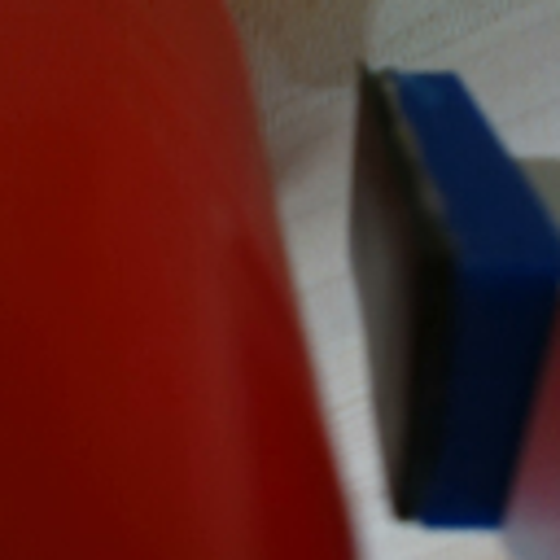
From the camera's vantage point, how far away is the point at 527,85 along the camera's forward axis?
0.283ft
